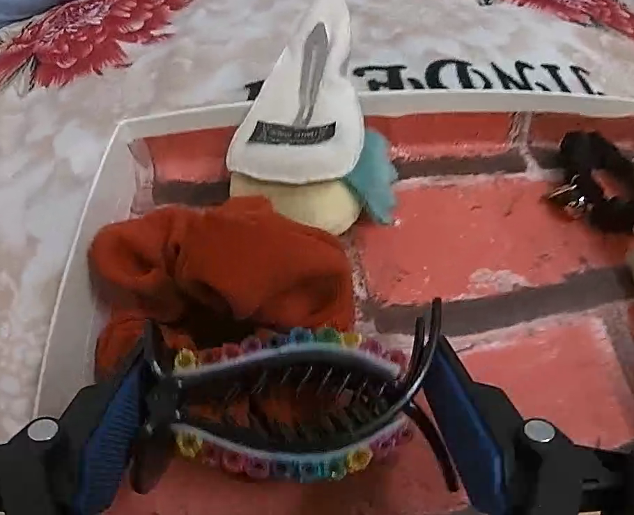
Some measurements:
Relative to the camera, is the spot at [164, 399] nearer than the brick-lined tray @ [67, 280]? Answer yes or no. yes
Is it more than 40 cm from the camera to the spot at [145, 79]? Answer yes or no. no
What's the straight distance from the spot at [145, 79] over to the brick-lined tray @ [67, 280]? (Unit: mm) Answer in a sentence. The distance from the spot at [145, 79] to the brick-lined tray @ [67, 280] is 203 mm.
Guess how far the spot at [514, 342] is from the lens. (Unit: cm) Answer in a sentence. The spot at [514, 342] sits 14.8 cm from the camera.
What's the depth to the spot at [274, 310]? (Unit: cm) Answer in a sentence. Looking through the camera, the spot at [274, 310] is about 11.6 cm away.
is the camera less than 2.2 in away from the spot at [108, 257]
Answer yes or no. no
